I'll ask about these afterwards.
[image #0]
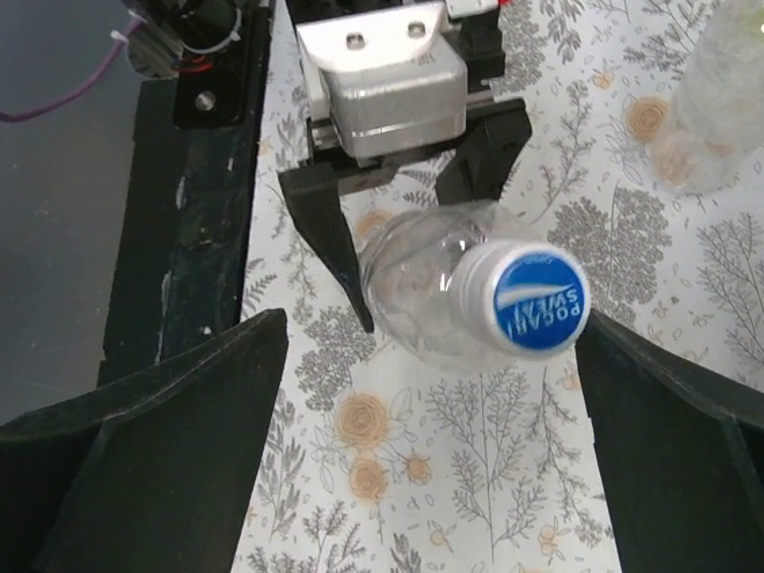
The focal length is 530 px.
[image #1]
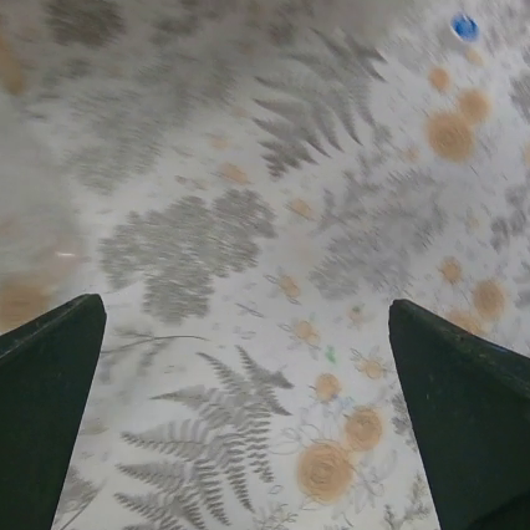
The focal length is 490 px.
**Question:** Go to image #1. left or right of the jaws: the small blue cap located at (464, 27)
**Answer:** right

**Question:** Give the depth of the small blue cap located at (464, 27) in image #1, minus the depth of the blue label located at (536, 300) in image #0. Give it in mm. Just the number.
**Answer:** 300

